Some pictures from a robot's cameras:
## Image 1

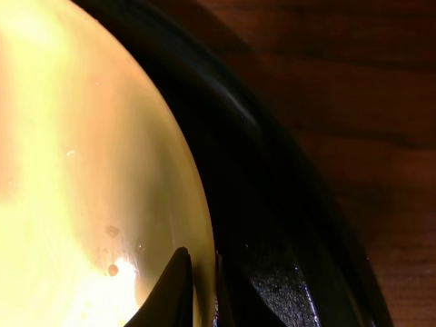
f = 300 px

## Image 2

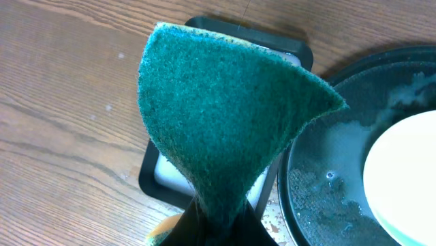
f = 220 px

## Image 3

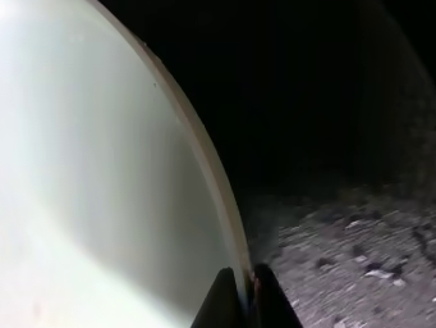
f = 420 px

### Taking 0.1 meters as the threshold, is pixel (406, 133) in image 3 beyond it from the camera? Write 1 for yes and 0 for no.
1

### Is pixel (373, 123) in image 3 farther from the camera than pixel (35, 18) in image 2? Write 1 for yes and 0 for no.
0

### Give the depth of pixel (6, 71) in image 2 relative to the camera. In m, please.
about 0.411 meters

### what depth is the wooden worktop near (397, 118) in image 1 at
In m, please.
about 0.105 meters

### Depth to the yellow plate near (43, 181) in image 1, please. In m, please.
about 0.100 meters

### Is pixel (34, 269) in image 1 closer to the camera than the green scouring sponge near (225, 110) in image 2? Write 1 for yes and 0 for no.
0

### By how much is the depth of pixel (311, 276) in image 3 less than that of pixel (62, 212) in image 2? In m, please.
0.251 meters

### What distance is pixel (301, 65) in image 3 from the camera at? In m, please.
about 0.138 meters

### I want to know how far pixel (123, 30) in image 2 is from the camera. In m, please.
about 0.374 meters

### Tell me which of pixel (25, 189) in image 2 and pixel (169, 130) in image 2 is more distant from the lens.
pixel (25, 189) in image 2

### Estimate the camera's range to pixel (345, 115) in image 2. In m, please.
about 0.318 meters

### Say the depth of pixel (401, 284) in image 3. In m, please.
about 0.133 meters

